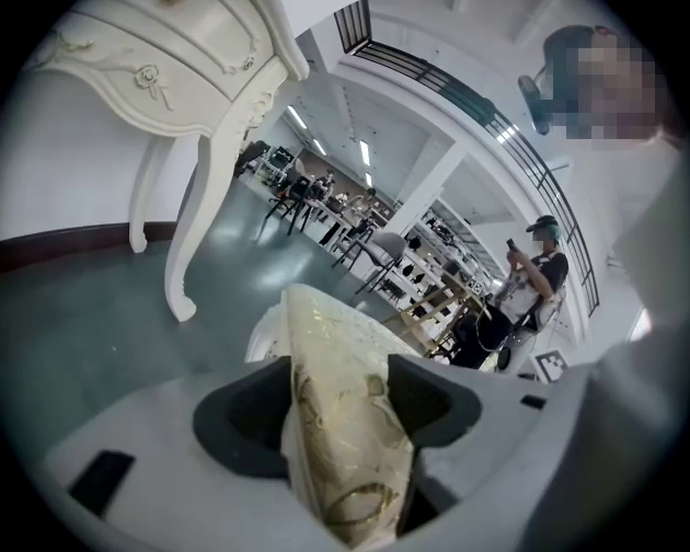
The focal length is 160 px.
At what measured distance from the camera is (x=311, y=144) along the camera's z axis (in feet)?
14.18

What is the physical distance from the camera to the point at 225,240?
885mm

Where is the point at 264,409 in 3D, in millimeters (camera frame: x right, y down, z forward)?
(-44, 73, 71)

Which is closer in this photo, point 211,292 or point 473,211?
point 211,292

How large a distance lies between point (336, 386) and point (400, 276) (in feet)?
9.19

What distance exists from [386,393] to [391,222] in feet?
6.86

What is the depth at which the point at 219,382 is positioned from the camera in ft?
0.18

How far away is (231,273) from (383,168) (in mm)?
4744

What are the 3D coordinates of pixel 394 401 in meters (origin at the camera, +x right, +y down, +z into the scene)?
(0.035, 0.087, 0.096)

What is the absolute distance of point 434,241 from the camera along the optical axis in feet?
7.29

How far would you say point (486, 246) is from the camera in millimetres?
1869

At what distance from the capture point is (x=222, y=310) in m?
0.54

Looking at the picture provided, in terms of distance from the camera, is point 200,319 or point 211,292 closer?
point 200,319

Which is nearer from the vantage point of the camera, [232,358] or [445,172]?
[232,358]

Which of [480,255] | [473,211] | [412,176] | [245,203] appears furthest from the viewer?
[412,176]

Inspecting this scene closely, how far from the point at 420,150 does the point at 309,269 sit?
3.12 m

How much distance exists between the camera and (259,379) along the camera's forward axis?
0.07 meters

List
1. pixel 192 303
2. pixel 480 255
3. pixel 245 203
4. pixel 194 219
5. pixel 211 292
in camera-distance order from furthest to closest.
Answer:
pixel 480 255, pixel 245 203, pixel 211 292, pixel 192 303, pixel 194 219

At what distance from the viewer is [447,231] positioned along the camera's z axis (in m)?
2.00

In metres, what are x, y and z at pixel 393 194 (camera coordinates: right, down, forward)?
(1.366, -2.283, 4.250)

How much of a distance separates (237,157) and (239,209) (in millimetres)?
1470

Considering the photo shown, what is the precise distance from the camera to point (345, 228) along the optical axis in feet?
9.24

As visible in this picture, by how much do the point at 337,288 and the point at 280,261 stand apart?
1.817 ft
